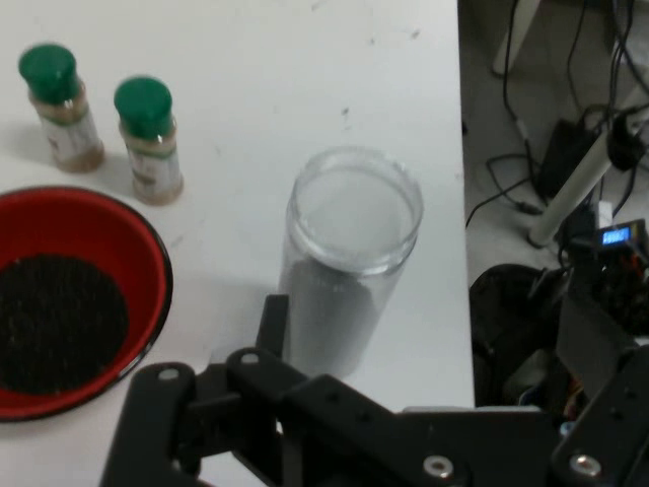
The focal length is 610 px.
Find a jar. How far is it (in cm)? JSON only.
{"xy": [350, 255], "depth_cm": 27.2}
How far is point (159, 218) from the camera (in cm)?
47.2
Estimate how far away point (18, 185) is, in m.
0.471
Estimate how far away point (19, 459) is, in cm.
37.3
